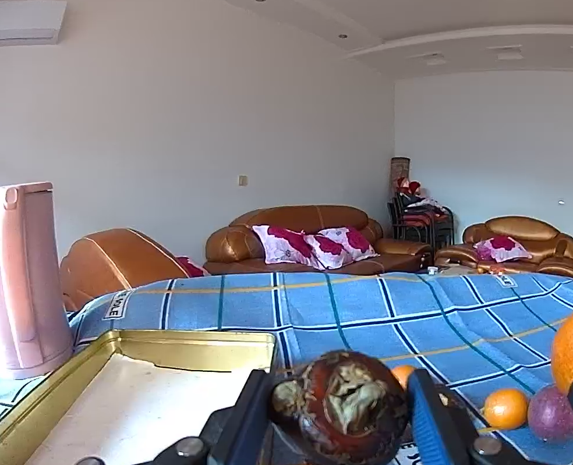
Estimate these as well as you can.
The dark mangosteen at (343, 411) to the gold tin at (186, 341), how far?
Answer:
Around 0.29 metres
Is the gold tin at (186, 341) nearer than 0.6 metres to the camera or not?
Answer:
Yes
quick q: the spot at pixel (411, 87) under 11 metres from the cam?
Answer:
Yes
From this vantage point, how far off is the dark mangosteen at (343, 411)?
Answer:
Around 0.09 metres
